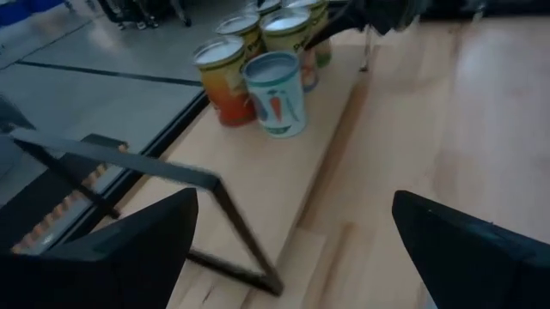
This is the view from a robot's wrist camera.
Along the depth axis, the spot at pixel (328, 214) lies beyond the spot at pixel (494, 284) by 9.6 inches.
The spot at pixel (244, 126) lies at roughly 14.7 inches from the camera.
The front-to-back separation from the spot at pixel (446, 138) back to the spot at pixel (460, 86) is 2.4 inches.
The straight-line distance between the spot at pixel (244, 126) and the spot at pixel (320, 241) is 7.0 inches.
